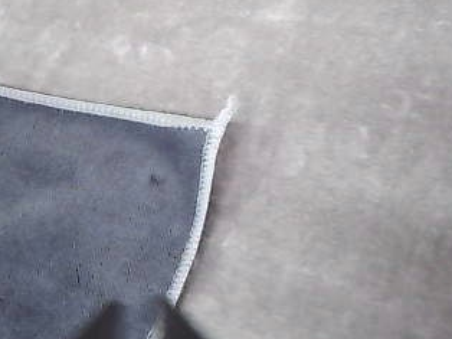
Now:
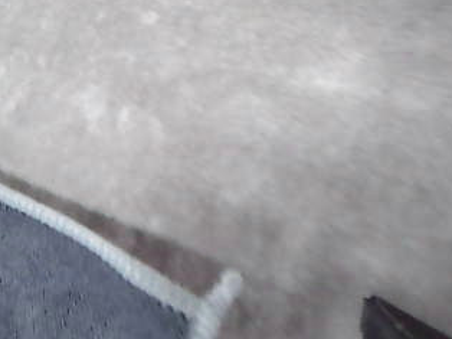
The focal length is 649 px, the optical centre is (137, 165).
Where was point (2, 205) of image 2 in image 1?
[60, 110]
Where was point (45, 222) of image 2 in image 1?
[95, 114]
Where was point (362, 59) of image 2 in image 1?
[294, 2]
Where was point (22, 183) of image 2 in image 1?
[71, 99]
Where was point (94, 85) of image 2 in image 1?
[120, 35]
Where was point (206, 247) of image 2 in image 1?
[207, 112]
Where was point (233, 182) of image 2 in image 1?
[221, 75]
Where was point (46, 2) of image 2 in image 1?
out of view
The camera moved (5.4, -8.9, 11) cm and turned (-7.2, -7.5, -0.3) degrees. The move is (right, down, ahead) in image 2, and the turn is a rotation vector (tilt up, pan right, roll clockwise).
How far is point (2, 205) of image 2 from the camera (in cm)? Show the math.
Same point in image 1: (60, 110)
Lens distortion: small
Corrected for the turn = (60, 110) rotated by (7.2, 7.5, 0.3) degrees = (145, 27)
Shift in y = 27 - 205 = -178 px
Pixels from centre = 27 - 165 = -138 px
Depth = (focal length * move down - pixels from centre * move ahead) / shift = (649 * (-8.9) - (-138) * 11) / (-178) = (-5776.1 - (-1518)) / (-178) = -4258.1 / (-178) = 23.9 cm
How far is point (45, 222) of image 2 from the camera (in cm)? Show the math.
Same point in image 1: (95, 114)
Lens distortion: small
Corrected for the turn = (95, 114) rotated by (7.2, 7.5, 0.3) degrees = (181, 31)
Shift in y = 31 - 222 = -191 px
Pixels from centre = 31 - 165 = -134 px
Depth = (focal length * move down - pixels from centre * move ahead) / shift = (649 * (-8.9) - (-134) * 11) / (-191) = (-5776.1 - (-1474)) / (-191) = -4302.1 / (-191) = 22.5 cm
